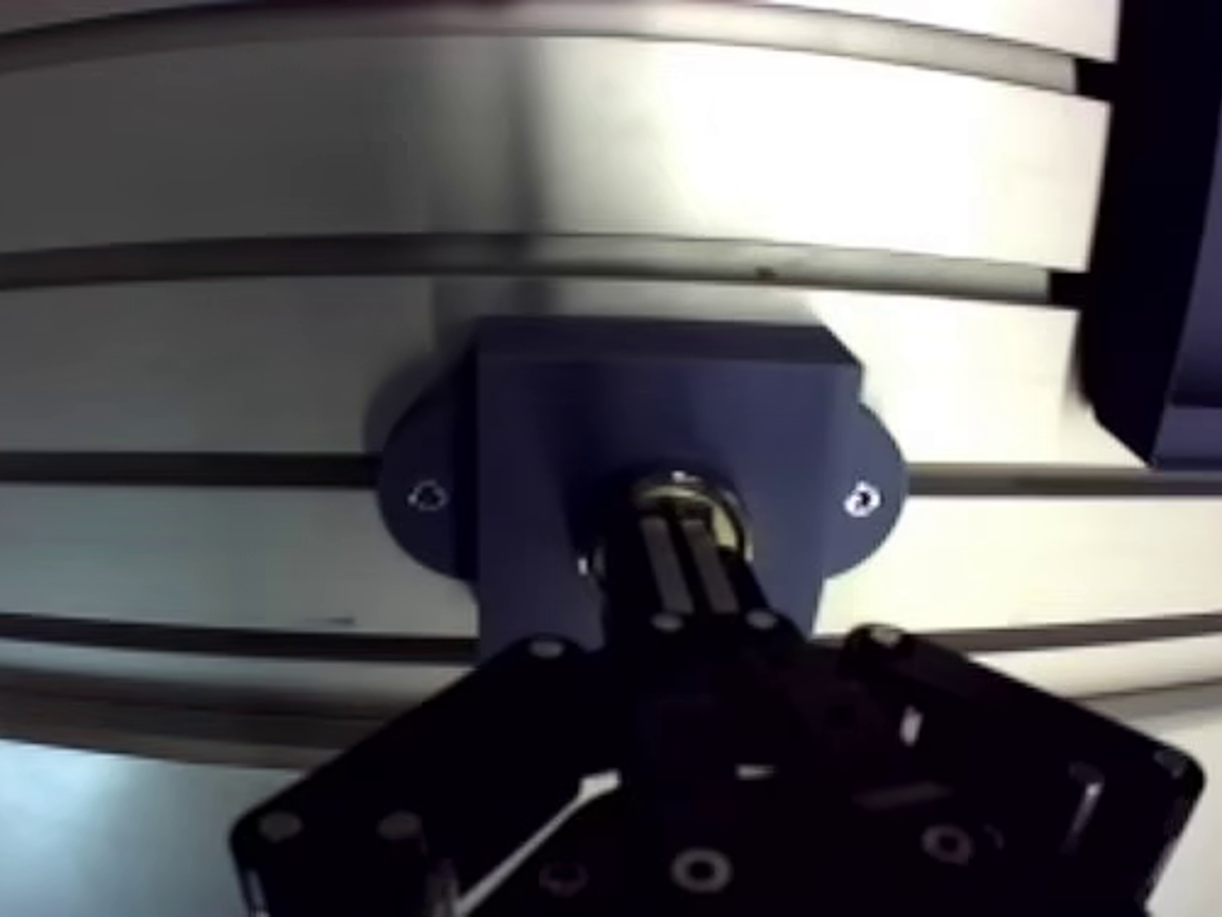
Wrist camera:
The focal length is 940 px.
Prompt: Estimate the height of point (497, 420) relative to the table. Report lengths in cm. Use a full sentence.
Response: Relative to the table, the height of point (497, 420) is 2.4 cm.

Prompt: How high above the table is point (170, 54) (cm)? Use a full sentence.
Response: Relative to the table, the height of point (170, 54) is 0.0 cm.

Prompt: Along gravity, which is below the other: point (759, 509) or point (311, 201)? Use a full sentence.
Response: Of point (759, 509) and point (311, 201), point (311, 201) is lower.

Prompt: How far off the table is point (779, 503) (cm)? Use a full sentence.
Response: Relative to the table, the height of point (779, 503) is 2.5 cm.

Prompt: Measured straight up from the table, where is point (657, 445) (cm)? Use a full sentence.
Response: Point (657, 445) is 2.4 cm above the table.

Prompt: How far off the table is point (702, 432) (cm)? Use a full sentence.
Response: Relative to the table, the height of point (702, 432) is 2.4 cm.

